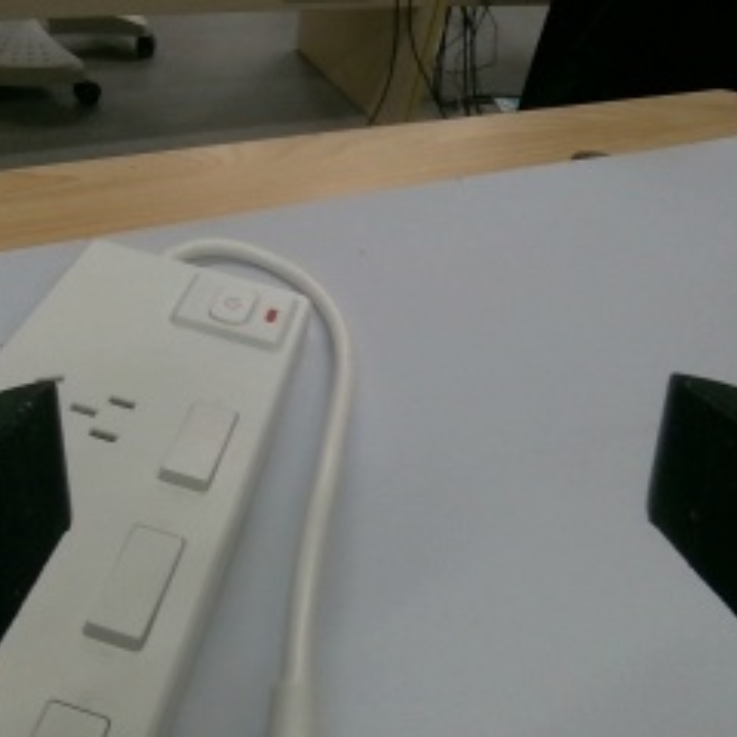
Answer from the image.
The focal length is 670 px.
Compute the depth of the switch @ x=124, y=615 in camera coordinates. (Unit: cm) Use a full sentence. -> Along the camera's viewing axis, the switch @ x=124, y=615 is 15.1 cm out.
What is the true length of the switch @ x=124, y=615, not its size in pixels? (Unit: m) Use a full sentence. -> The object referred to as the switch @ x=124, y=615 is roughly 0.027 m long.
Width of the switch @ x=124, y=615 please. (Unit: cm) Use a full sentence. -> The switch @ x=124, y=615 measures 1.3 cm across.
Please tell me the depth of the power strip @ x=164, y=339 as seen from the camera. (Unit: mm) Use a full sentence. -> Measured from the camera, the power strip @ x=164, y=339 is 216 mm away.
